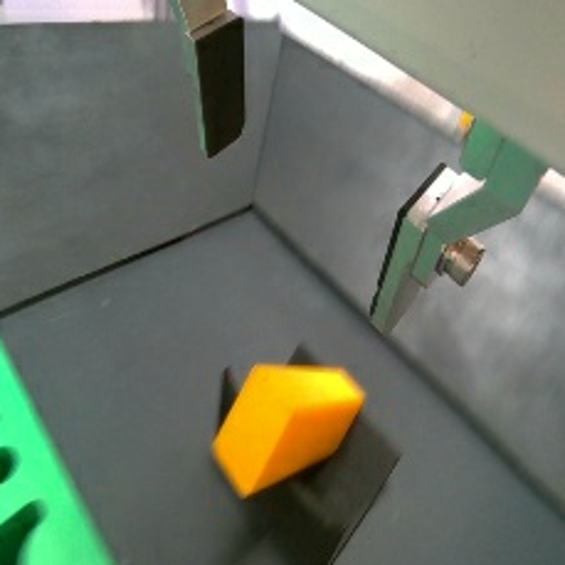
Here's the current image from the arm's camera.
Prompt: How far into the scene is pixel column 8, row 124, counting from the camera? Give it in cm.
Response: 37.8 cm

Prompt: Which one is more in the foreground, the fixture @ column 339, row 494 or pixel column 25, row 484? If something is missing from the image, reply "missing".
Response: pixel column 25, row 484

